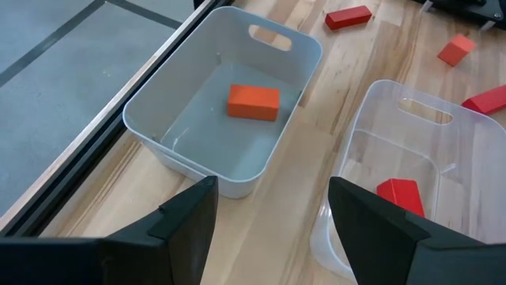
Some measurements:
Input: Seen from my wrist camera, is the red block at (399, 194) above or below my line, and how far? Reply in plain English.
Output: 82 mm down.
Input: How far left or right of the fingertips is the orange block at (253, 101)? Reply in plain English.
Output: Roughly 13 mm left.
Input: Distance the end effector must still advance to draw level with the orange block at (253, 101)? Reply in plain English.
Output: Still 207 mm.
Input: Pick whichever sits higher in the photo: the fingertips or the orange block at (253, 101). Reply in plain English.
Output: The orange block at (253, 101) is higher in the photo.
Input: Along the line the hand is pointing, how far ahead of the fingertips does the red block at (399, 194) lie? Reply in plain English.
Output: About 134 mm, forward only.
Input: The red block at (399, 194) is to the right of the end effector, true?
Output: yes
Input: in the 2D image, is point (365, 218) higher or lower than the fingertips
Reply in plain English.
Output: Point (365, 218) is lower in the 2D image.
